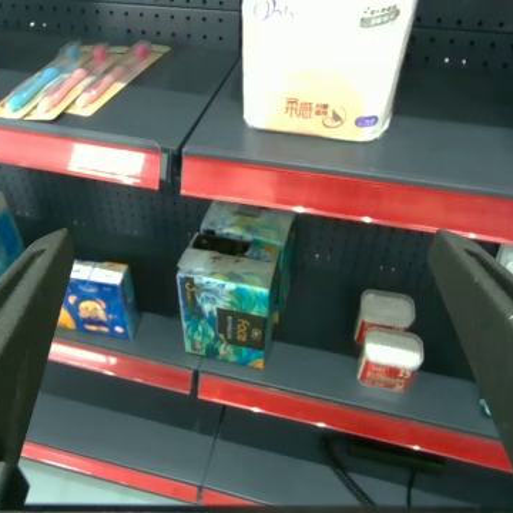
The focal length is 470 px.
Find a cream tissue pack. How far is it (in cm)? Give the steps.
Location: (322, 47)
Edge pixels: (244, 70), (399, 70)
Size in the image = 399 - 244 = 155 px
Physical size ≈ 15.1 cm
Depth = focal length * physical size / size in the image = 470 * 15.1 / 155 = 45.8 cm
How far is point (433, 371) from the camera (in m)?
0.76
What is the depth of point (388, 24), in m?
0.42
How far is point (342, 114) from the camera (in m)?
0.48
